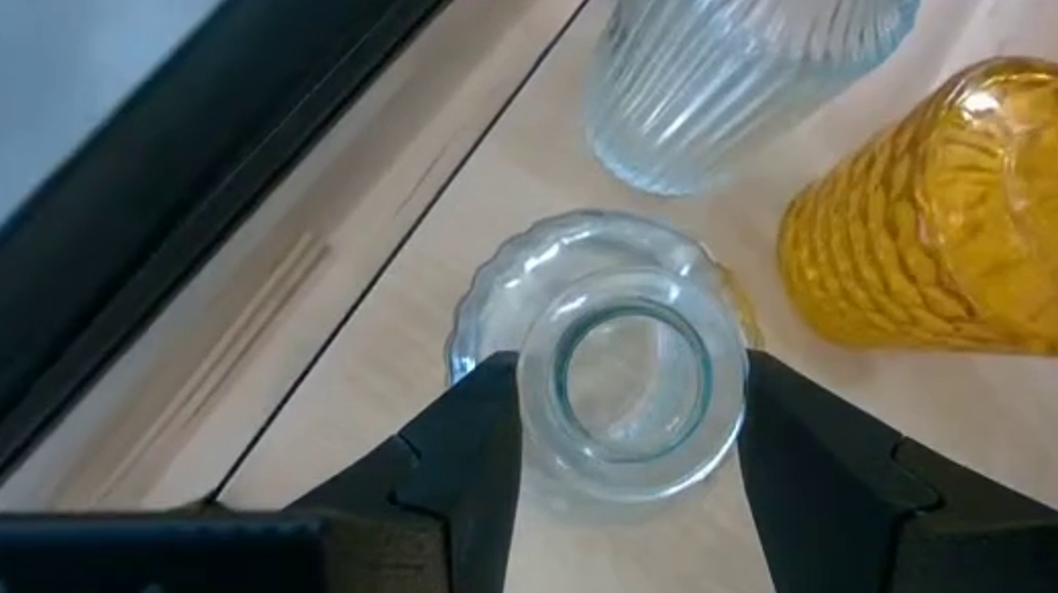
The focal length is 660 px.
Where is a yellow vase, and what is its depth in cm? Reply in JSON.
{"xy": [995, 235], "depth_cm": 13.7}
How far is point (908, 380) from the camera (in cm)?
21.7
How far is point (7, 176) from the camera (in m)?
0.211
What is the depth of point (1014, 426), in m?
0.224
